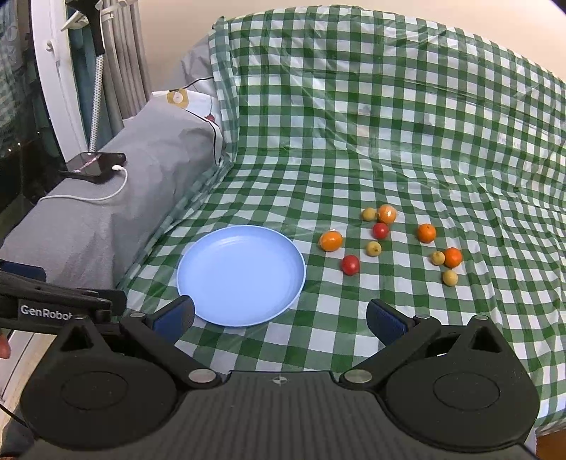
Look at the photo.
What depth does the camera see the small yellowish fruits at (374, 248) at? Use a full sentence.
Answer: The small yellowish fruits at (374, 248) appears at a camera distance of 431 millimetres.
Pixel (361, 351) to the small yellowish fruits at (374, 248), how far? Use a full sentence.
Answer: The distance from pixel (361, 351) to the small yellowish fruits at (374, 248) is 183 millimetres.
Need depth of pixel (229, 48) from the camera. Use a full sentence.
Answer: Pixel (229, 48) appears at a camera distance of 573 millimetres.
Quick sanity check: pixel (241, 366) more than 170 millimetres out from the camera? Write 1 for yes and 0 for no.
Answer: 1
